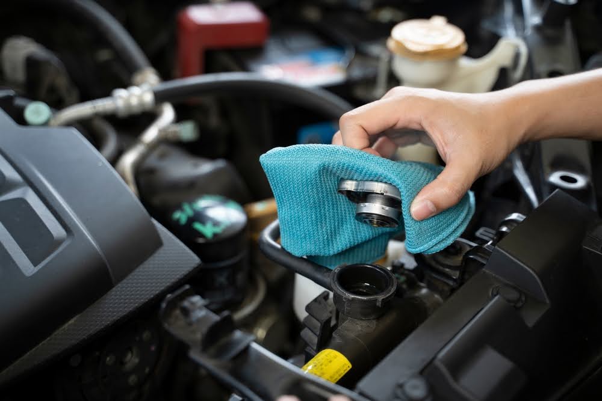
Q1. The tan ribbed cap at (x=427, y=39) vs the metal cap at (x=374, y=202): is the first one farther from the camera? Yes or no?
A1. yes

Q2. Estimate depth: the rubber hose at (x=252, y=88). A rough figure will do.
A2. 91 centimetres

Q3. Work out how far the teal microfiber cloth is from the camera's viewpoint. A rough figure will do.
A3. 64 centimetres

Q4. which one is more distant the metal pipe at (x=145, y=145) or pixel (x=118, y=214)
A4. the metal pipe at (x=145, y=145)

Q5. Estimate depth: pixel (x=422, y=41). A rough figure will do.
A5. 81 centimetres

Q6. What's the camera depth reading for pixel (x=282, y=315)? A rough figure will do.
A6. 86 centimetres

Q7. Distance between the rubber hose at (x=252, y=88) and the metal pipe at (x=145, y=145) please
A rough figure will do.
A7. 13 centimetres

Q8. How far into the scene is pixel (x=123, y=264), counting from the camera? A rough figure will do.
A8. 65 centimetres

